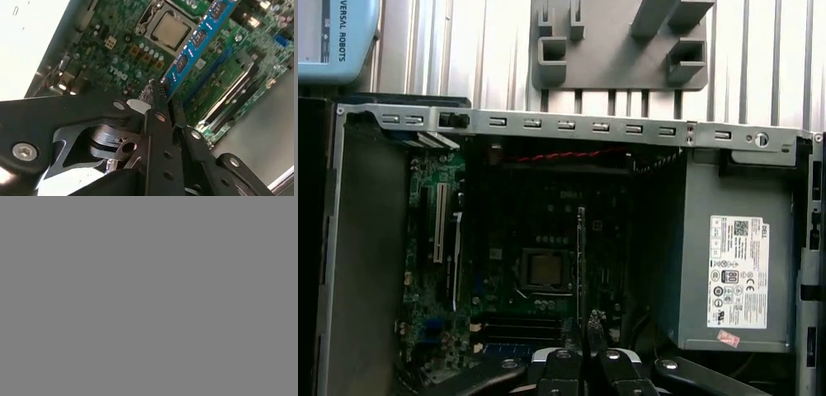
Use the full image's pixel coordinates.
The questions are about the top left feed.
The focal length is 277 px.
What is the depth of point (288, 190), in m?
0.257
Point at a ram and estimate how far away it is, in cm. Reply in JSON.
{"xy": [204, 28], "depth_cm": 15.1}
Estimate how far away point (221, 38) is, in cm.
33.9
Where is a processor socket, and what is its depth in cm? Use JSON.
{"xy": [166, 24], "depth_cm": 32.7}
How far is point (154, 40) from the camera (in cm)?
33.7
